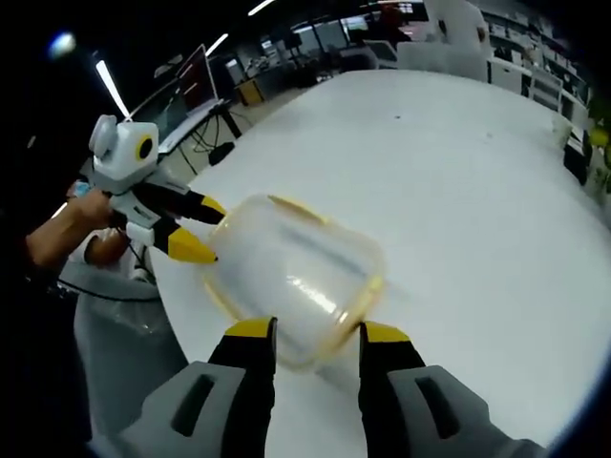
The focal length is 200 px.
The point at (318, 100) is how far from the camera?
589 millimetres
Could you figure out which of the table at pixel (458, 172) and the point at (466, 350) is farther away?
the table at pixel (458, 172)
need distance the point at (226, 244) to the table at pixel (458, 172)
327 millimetres
